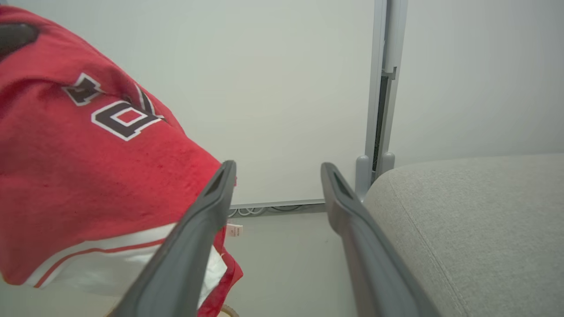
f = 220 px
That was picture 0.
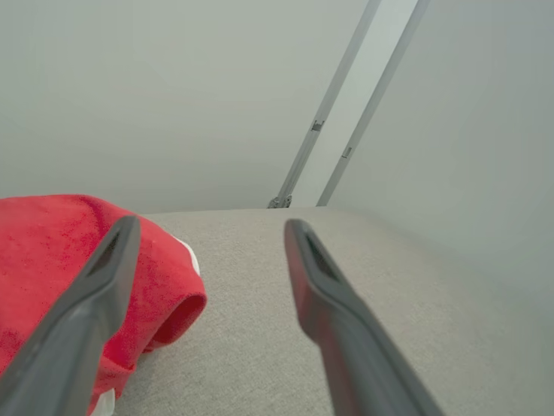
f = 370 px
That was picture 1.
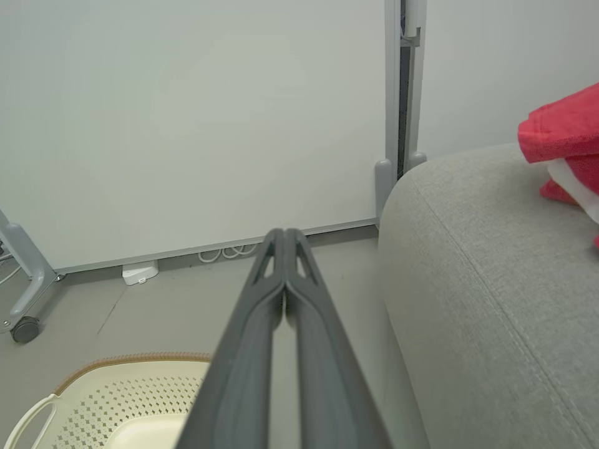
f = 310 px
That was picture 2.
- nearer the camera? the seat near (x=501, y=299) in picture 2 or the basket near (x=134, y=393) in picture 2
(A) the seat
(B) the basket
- A
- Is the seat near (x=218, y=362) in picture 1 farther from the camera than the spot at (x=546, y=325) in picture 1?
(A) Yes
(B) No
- B
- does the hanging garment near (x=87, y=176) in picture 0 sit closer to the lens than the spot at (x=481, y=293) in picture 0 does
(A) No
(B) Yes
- B
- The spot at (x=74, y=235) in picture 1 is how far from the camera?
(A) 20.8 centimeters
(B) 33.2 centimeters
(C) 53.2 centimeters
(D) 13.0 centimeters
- A
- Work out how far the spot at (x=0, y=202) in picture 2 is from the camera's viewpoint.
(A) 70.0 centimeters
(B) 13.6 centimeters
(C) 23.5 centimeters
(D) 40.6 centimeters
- A
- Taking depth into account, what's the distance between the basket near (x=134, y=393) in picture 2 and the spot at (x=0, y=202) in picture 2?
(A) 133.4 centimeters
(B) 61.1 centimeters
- B
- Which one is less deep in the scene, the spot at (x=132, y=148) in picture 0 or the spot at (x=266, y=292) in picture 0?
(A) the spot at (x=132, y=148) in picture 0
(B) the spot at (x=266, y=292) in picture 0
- A
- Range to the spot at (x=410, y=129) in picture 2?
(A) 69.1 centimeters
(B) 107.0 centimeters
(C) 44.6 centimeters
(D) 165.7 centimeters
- A
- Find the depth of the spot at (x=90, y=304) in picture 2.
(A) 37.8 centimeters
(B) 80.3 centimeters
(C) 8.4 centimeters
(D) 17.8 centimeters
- B
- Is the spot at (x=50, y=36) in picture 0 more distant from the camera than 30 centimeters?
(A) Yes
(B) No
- B
